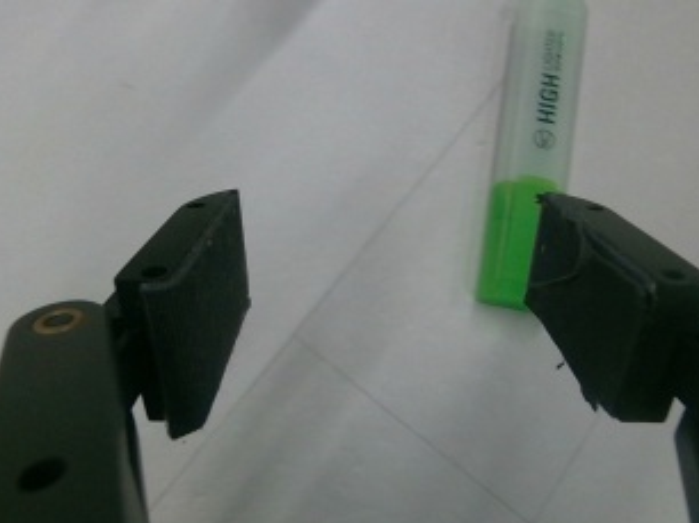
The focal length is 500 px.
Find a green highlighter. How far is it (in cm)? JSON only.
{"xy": [540, 99], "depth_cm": 16.9}
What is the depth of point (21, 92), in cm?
17.7
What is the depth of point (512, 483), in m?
0.151
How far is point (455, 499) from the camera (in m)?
0.150
